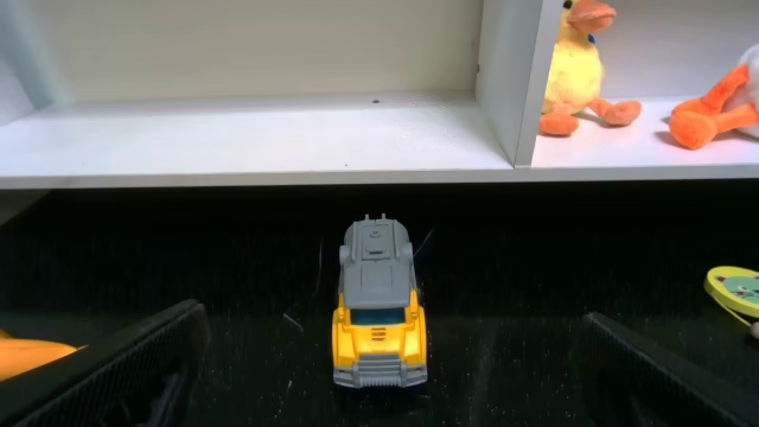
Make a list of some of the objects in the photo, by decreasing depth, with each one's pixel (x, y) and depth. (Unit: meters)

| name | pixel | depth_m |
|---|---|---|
| white shelf | [383, 138] | 0.343 |
| yellow duck plush toy | [576, 71] | 0.327 |
| white shelf | [648, 142] | 0.306 |
| white orange plush toy | [733, 103] | 0.298 |
| yellow green round toy | [735, 288] | 0.282 |
| yellow gray toy truck | [378, 323] | 0.229 |

